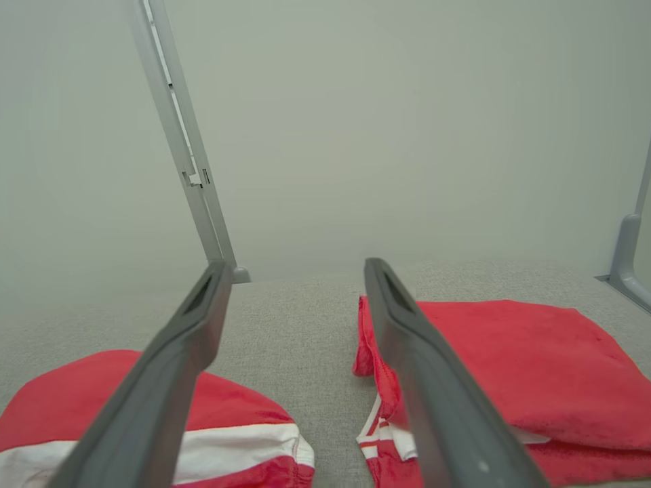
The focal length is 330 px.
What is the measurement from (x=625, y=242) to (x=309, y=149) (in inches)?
30.09

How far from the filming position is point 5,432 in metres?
0.193

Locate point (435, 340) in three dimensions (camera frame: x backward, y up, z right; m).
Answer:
(-0.082, -0.023, 0.025)

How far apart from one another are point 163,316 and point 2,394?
0.196 metres

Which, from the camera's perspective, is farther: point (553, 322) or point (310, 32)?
point (310, 32)

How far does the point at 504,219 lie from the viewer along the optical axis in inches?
32.05

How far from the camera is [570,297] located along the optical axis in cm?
39.7

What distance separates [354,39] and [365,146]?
207 mm

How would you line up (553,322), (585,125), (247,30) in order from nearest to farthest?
(553,322), (247,30), (585,125)

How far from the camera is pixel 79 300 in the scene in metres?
0.871

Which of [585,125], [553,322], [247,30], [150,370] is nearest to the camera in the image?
[150,370]

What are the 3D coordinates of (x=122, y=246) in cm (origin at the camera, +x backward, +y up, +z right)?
(-81.7, -0.7, -53.0)

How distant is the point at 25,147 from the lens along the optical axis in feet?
2.320

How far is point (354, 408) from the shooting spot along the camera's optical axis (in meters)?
0.281

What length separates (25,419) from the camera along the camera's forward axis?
0.199 meters

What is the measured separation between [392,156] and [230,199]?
0.379 meters

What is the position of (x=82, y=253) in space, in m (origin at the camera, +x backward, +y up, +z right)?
(-0.821, -0.027, -0.650)

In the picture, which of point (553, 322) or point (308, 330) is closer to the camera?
point (553, 322)

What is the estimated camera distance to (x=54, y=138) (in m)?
0.704

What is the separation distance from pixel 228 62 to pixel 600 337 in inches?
28.22

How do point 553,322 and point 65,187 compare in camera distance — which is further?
point 65,187

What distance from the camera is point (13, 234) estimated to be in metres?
0.790

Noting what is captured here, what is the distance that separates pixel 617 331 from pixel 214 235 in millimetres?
737
